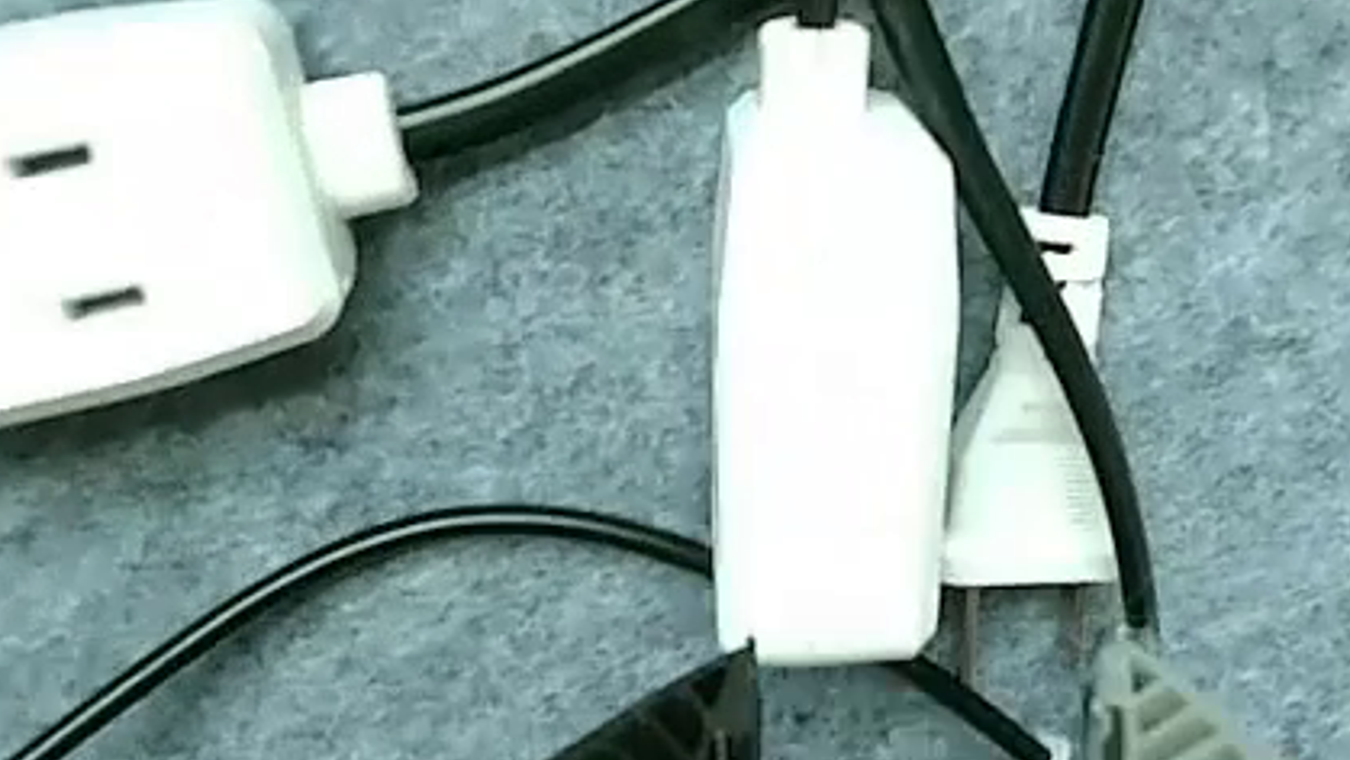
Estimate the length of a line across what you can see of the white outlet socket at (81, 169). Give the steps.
Physical size ≈ 3.1 cm
Opposite edges: (52, 18), (125, 397)
Size in pixels = √((125 - 52)² + (397 - 18)²) = 386 px
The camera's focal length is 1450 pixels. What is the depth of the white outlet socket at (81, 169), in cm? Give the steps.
Depth = focal length × physical size / size in pixels = 1450 × 3.1 / 386 = 11.6 cm
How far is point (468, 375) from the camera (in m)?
0.15
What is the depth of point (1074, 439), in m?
0.15
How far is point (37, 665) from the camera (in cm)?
15.5
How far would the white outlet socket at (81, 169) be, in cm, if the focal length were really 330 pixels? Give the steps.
Depth = focal length × physical size / size in pixels = 330 × 3.1 / 386 = 2.7 cm
